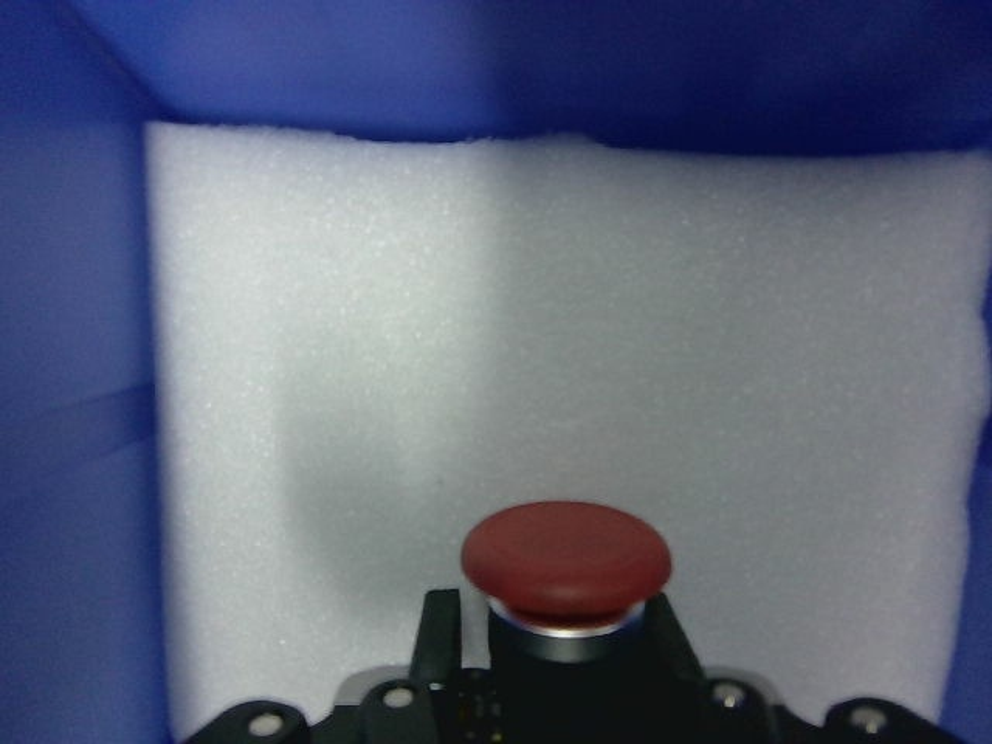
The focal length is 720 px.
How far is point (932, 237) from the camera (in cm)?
14.3
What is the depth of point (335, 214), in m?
0.146
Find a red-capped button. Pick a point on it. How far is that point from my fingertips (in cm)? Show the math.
Where the fingertips would meet: pixel (555, 632), depth ≈ 16.0 cm
Red-capped button: pixel (569, 564), depth ≈ 12.6 cm
Ahead = object depth − fingertip depth = 12.6 − 16.0 = -3.4 cm
Right of the fingertips ≈ 0.0 cm
Down from the fingertips ≈ -2.4 cm
Straight-line distance = √(ahead² + right² + down²) = √((-3.4)² + 0.0² + (-2.4)²) = 4.2 cm
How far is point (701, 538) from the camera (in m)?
0.154
